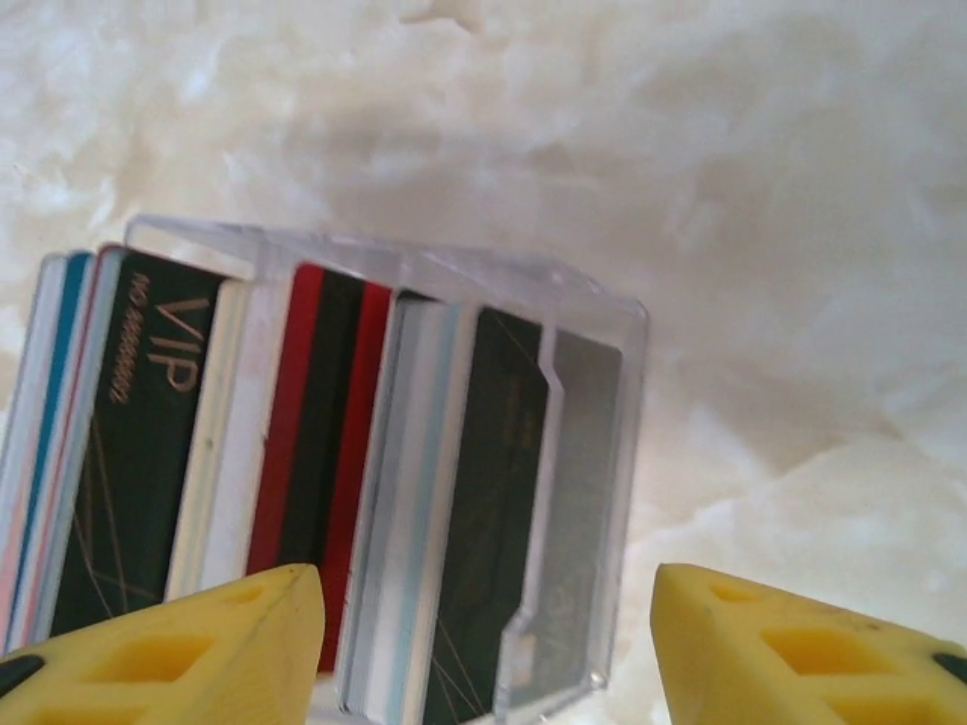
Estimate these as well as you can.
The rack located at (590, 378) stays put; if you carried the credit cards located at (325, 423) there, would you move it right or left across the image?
right
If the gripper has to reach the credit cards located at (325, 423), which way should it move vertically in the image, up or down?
up
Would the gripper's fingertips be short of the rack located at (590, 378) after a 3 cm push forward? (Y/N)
Y
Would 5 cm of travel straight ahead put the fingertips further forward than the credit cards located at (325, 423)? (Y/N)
Y
